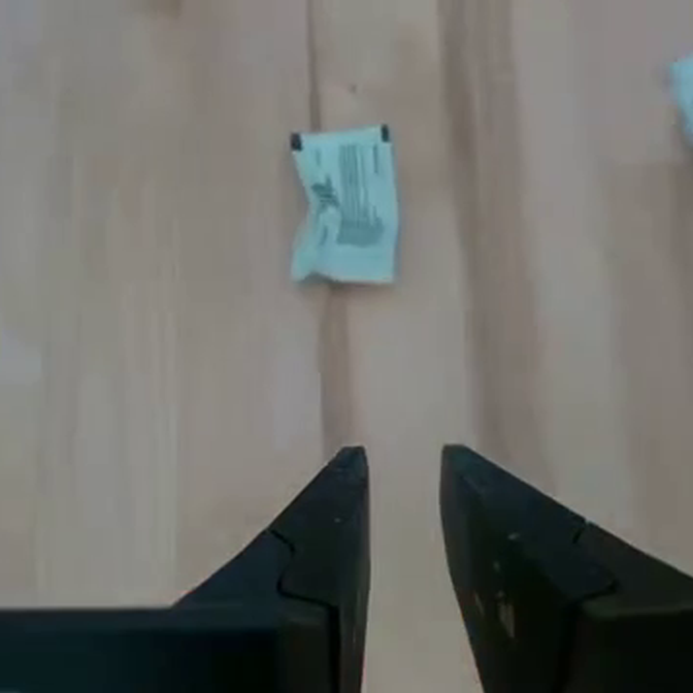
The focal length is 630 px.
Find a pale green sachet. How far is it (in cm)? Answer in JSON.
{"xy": [346, 158], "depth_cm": 21.3}
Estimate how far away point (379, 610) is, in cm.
18.5
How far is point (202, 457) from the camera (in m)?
0.199
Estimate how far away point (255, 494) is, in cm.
19.5
